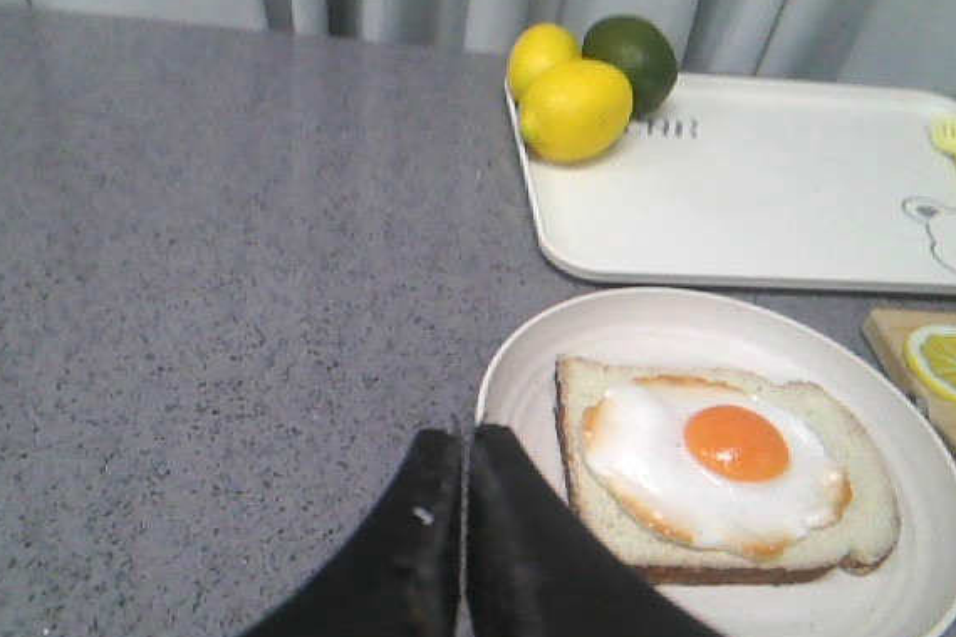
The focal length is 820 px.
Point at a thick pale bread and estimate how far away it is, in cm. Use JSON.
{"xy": [854, 545], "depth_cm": 31.9}
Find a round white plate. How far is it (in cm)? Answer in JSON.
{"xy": [842, 627], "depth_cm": 30.6}
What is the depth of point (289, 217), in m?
0.472
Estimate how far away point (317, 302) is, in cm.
41.7
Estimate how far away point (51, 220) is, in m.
0.447
